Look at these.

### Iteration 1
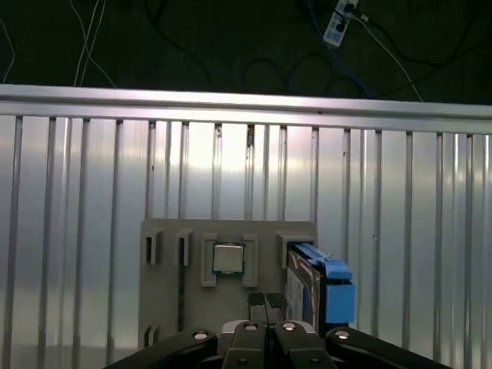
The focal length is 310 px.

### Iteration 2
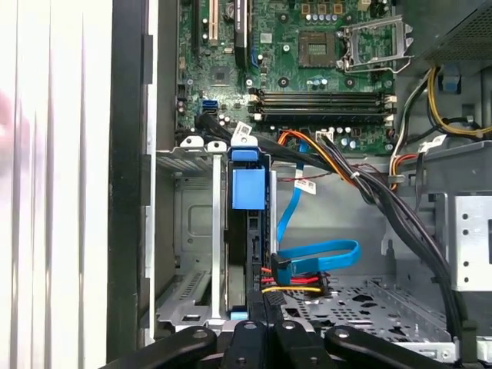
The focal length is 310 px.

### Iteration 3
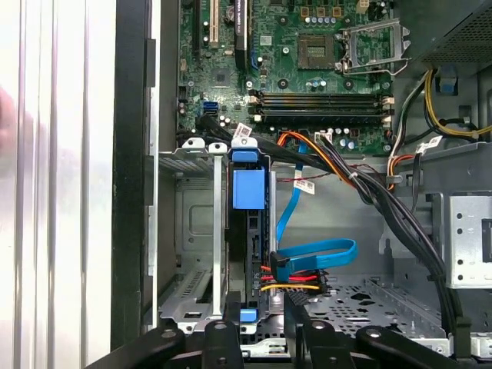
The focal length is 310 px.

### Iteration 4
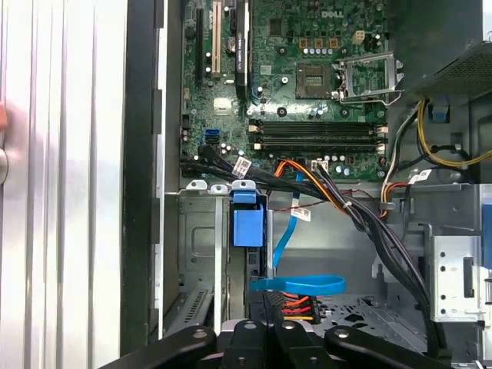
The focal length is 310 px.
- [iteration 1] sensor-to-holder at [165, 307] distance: 0.355 m
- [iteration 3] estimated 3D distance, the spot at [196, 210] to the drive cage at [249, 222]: 0.162 m
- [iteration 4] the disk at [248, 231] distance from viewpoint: 0.221 m
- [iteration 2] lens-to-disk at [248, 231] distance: 0.203 m
